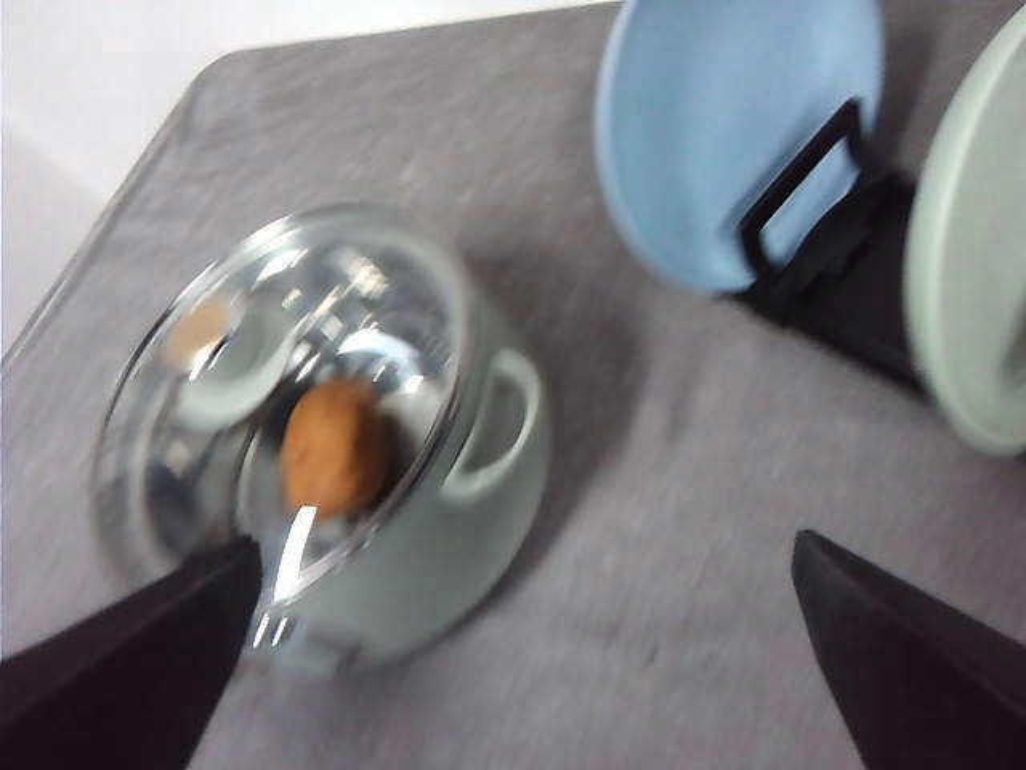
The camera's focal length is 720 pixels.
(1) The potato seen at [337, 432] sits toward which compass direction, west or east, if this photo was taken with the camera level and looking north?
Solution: West.
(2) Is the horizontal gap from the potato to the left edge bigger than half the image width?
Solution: No.
